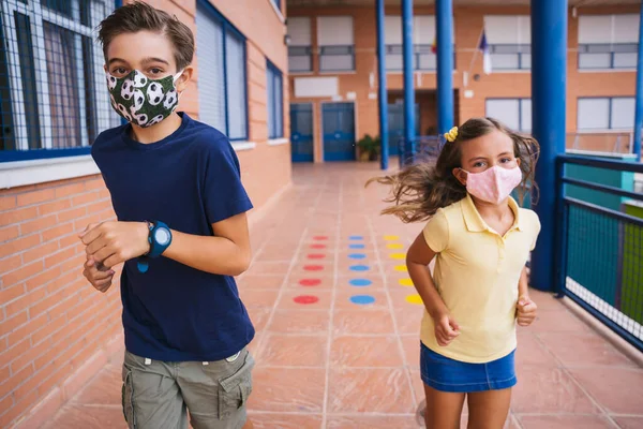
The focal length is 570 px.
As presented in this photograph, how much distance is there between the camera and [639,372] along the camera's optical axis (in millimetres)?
2953

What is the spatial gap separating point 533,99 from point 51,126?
3.36m

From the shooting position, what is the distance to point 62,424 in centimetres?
249

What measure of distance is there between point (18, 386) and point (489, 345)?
1.90 meters

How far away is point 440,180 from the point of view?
1.94 m

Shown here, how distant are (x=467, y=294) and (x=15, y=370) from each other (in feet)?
6.08

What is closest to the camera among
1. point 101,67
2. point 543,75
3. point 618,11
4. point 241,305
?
point 241,305

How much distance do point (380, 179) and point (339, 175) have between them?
13904mm

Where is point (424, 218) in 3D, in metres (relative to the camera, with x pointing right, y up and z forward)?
(0.38, -0.01, 2.07)

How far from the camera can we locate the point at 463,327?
5.59ft

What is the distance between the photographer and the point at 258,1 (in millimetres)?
9070

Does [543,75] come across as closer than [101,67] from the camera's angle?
No

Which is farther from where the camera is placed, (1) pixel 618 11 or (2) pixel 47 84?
(1) pixel 618 11

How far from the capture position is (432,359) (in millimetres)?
1753

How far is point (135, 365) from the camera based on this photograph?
1.48 metres

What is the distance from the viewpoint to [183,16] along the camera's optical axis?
4.97 m

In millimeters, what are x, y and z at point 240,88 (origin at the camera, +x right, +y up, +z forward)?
(-1167, 1817, 8156)

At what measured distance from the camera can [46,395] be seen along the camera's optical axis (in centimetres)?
254

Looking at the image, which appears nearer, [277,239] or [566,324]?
[566,324]

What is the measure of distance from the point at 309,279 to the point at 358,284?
1.49 feet

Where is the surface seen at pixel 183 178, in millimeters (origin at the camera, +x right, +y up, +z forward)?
(-324, 85, 1331)

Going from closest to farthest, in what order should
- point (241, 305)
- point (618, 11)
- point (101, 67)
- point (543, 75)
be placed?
1. point (241, 305)
2. point (101, 67)
3. point (543, 75)
4. point (618, 11)

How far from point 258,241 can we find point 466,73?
17.5m
